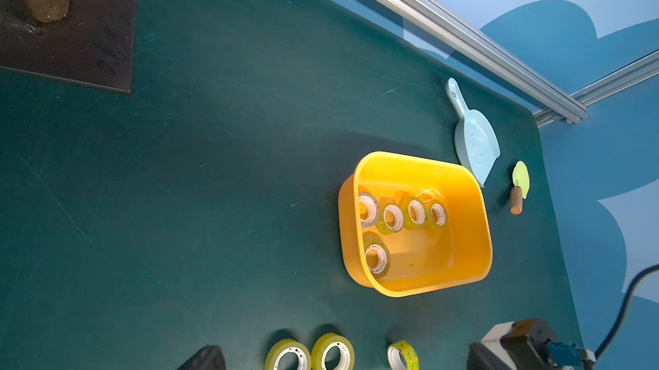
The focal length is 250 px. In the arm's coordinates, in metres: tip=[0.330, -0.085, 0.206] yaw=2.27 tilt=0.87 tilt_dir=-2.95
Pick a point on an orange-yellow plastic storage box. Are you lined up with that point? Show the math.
Orange-yellow plastic storage box: at (467, 213)
Spot straight below the gripper: (254, 299)
Error right in the picture ≈ 0.314 m
Error up in the picture ≈ 0.111 m
Picture right, in the arm's axes = (cos(yaw), sin(yaw)) = (cos(2.27), sin(2.27)) = (-0.644, 0.765)
Picture up, in the arm's axes = (-sin(yaw), cos(yaw)) = (-0.765, -0.644)
Move = error right · picture right + error up · picture up = 0.314 · (-0.644, 0.765) + 0.111 · (-0.765, -0.644) = (-0.287, 0.169) m
Goal = tip + move = (0.330, -0.085) + (-0.287, 0.169) = (0.043, 0.084) m
Length of the move = √((-0.287)² + 0.169²) = 0.333 m
Lined up (within 0.02 m)? 0.333 ≥ 0.02, so no
